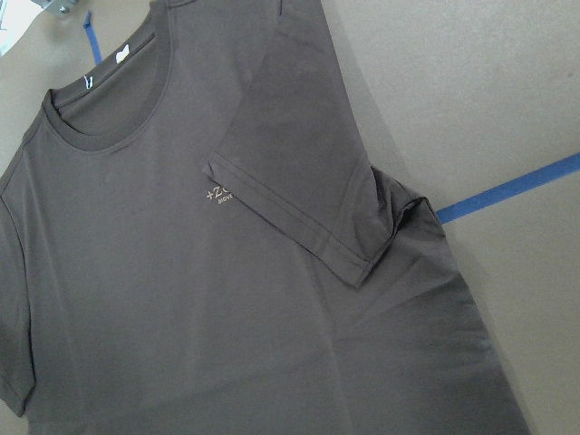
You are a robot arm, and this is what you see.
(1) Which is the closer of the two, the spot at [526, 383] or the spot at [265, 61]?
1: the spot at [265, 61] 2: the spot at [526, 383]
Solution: 2: the spot at [526, 383]
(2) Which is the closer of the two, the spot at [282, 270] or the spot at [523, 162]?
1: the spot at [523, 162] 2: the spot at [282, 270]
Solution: 1: the spot at [523, 162]
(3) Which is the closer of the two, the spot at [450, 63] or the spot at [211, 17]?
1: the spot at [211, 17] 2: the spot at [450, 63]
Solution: 2: the spot at [450, 63]
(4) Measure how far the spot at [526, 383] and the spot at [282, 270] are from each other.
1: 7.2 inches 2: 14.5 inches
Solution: 1: 7.2 inches
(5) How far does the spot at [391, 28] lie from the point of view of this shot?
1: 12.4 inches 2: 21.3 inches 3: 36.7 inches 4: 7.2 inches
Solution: 1: 12.4 inches
